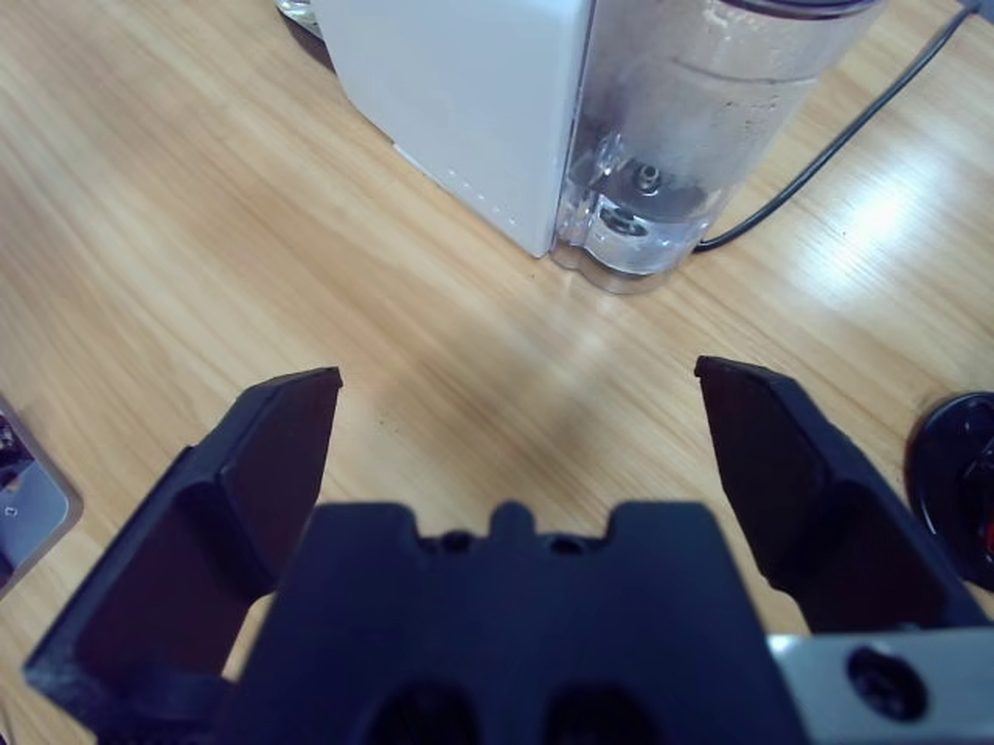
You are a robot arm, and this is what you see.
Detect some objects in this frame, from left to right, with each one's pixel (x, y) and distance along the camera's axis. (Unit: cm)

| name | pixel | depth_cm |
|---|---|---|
| white coffee machine | [604, 138] | 18.1 |
| black round object | [949, 455] | 24.4 |

